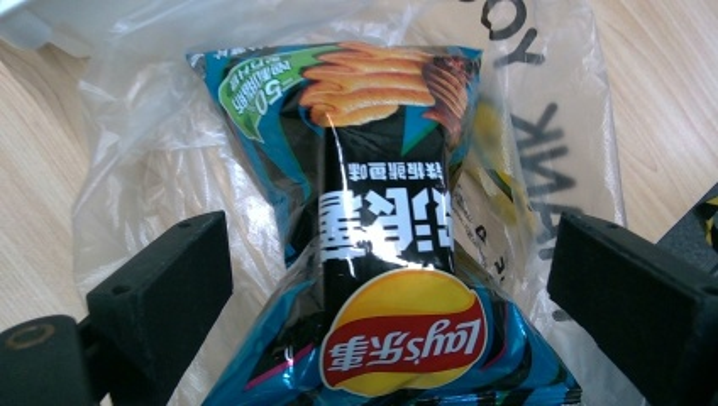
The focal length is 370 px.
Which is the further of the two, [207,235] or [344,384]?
[344,384]

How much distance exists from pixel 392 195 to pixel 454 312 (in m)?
0.04

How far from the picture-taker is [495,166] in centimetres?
22.2

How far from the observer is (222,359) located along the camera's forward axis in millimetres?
208

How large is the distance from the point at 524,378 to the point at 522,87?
160mm

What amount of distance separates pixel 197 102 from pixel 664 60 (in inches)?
13.35

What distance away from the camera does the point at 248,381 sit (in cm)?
11.7

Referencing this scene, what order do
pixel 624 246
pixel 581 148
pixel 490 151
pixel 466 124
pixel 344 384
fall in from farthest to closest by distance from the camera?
1. pixel 490 151
2. pixel 581 148
3. pixel 466 124
4. pixel 344 384
5. pixel 624 246

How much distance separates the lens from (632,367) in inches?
2.95

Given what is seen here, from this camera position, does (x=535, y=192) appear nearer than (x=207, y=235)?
No

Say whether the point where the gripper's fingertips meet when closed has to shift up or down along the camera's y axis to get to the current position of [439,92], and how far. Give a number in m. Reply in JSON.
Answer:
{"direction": "up", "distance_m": 0.051}

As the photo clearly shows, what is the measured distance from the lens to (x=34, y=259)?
20.0 centimetres

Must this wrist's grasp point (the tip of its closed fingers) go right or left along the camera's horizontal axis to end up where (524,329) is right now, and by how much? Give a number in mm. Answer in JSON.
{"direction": "right", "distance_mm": 41}

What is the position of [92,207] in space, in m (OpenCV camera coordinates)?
(-0.151, 0.003, 0.207)

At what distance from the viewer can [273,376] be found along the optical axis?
0.12 meters

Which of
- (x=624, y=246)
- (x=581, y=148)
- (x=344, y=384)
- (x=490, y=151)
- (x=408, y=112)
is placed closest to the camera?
(x=624, y=246)

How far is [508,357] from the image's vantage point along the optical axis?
122mm

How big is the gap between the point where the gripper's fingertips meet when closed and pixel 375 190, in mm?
18

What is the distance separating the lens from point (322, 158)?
131 millimetres

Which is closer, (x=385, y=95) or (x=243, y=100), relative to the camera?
(x=385, y=95)

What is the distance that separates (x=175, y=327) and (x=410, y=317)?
71 millimetres

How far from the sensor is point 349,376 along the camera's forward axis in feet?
0.38

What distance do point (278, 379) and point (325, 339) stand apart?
0.064 ft

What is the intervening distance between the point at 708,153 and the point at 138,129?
0.39m

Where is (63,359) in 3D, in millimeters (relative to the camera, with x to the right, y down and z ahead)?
(-42, 23, 52)

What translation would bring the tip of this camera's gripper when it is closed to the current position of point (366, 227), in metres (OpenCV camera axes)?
(-0.006, 0.002, 0.010)

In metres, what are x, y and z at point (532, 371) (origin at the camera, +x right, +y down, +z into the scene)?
(0.054, 0.053, 0.114)
